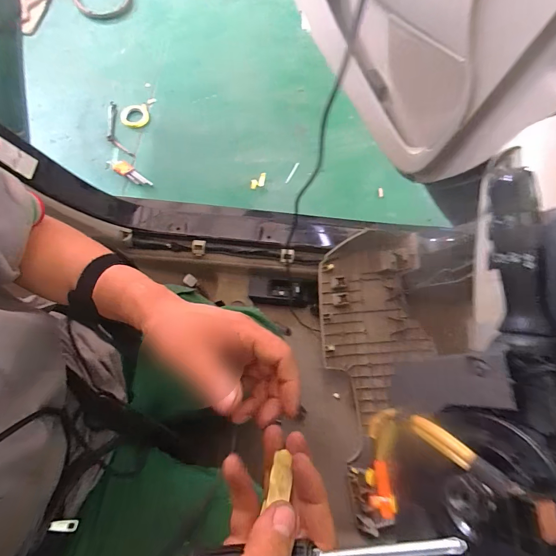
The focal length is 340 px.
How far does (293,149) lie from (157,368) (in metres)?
0.974

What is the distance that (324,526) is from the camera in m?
0.212

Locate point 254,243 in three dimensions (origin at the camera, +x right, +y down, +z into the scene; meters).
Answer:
(-0.059, -0.085, 0.805)

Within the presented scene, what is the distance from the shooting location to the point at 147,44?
4.528 ft

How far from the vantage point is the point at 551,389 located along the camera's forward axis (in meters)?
0.227

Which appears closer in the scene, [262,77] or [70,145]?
[70,145]

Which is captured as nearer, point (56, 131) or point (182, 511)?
point (182, 511)

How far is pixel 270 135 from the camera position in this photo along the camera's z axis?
128.1 centimetres

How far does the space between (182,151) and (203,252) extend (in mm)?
632

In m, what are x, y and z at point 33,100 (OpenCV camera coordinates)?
(-0.974, -0.709, 1.257)

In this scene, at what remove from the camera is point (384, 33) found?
0.738 meters

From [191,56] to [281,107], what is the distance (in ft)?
1.497

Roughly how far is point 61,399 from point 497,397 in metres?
0.423

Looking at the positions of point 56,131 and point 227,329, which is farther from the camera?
point 56,131

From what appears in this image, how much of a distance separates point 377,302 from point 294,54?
118.7cm

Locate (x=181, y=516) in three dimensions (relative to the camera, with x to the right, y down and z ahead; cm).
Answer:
(-13.0, 31.5, 46.5)

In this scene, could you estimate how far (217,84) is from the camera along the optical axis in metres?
1.347

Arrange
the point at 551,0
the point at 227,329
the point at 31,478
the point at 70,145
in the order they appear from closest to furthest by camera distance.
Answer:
the point at 227,329, the point at 31,478, the point at 551,0, the point at 70,145

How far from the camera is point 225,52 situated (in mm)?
1388

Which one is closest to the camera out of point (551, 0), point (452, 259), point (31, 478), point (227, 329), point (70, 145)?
point (227, 329)

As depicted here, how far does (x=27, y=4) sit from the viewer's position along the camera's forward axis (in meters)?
1.355

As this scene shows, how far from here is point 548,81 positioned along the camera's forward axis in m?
0.522

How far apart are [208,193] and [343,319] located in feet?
2.233
